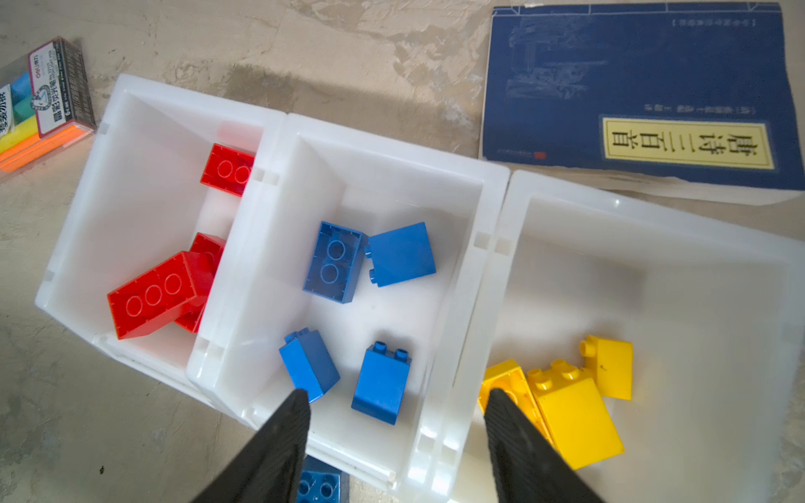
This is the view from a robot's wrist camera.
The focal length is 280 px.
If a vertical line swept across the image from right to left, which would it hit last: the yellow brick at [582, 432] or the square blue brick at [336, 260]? the square blue brick
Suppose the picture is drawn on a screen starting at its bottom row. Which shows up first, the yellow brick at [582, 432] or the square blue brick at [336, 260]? the yellow brick
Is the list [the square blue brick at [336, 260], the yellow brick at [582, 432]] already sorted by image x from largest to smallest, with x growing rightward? no
